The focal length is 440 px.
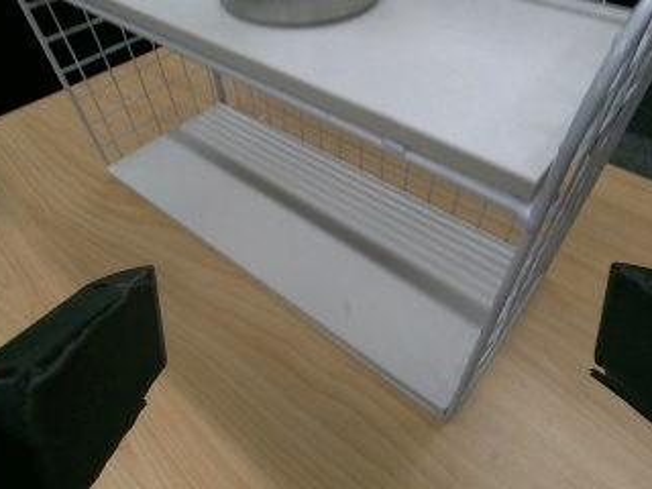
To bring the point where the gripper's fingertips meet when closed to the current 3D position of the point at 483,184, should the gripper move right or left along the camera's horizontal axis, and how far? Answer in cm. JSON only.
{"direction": "right", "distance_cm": 4.3}

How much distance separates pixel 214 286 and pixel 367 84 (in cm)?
24.4

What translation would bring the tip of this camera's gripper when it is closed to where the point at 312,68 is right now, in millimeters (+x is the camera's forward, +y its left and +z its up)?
(73, 18, 80)

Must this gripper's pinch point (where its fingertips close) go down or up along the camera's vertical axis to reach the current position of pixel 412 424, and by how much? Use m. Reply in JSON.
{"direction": "down", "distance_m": 0.113}

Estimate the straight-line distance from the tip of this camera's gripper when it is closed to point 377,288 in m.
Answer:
0.235

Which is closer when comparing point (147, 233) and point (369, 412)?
point (369, 412)

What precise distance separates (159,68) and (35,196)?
0.263 metres

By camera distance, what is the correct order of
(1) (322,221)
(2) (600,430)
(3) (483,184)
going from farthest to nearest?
(1) (322,221), (2) (600,430), (3) (483,184)

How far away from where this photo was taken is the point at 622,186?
0.433 meters

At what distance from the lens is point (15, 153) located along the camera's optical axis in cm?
50.2

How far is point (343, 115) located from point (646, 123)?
1.808 metres

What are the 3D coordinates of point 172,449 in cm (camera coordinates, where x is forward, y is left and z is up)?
(28.8, 9.9, -13.3)

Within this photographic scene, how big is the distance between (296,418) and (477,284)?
16.9 centimetres

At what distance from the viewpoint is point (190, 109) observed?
21.52 inches

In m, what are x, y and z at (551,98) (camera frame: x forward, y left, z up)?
(0.165, -0.086, 0.056)

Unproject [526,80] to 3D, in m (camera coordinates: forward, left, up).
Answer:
(0.174, -0.080, 0.066)

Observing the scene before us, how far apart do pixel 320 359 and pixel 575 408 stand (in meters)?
0.178

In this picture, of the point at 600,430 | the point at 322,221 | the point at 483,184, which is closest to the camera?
the point at 483,184

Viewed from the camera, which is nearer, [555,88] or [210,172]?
[555,88]

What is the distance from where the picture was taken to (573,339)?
1.075 ft

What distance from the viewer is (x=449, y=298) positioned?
1.098 feet

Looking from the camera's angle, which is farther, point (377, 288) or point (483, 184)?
point (377, 288)

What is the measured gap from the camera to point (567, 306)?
346 millimetres

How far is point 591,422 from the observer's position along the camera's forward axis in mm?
288

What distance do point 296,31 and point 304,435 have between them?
23.9cm

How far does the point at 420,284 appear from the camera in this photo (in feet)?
1.132

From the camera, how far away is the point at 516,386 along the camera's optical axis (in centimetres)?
30.6
